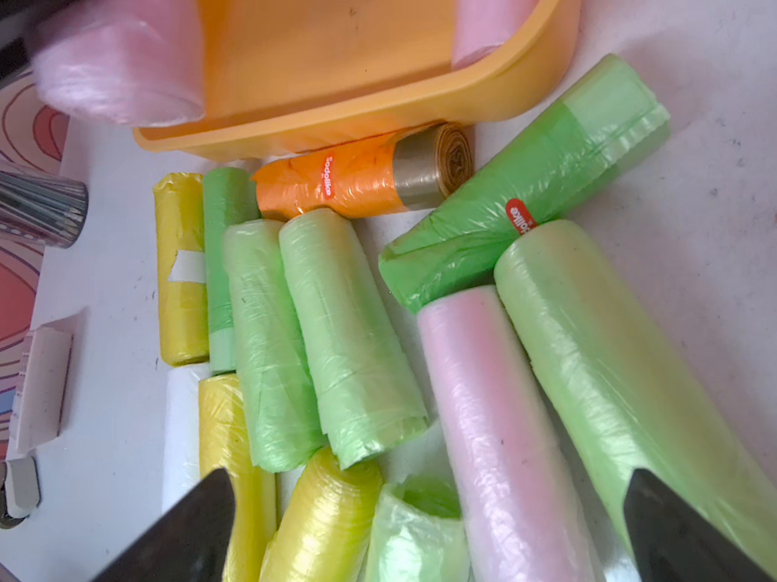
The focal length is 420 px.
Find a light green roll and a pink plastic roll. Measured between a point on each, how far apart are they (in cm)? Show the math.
Light green roll: pixel (637, 412), depth ≈ 15.5 cm
Pink plastic roll: pixel (537, 570), depth ≈ 16.2 cm
Offset in the image plane ≈ 6.9 cm
Depth offset = 16.2 − 15.5 = 0.7 cm
Distance = √(offset in the image plane² + depth offset²) = √(6.9² + 0.7²) = 6.9 cm
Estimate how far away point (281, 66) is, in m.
0.370
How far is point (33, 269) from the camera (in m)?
0.617
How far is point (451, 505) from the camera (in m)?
0.211
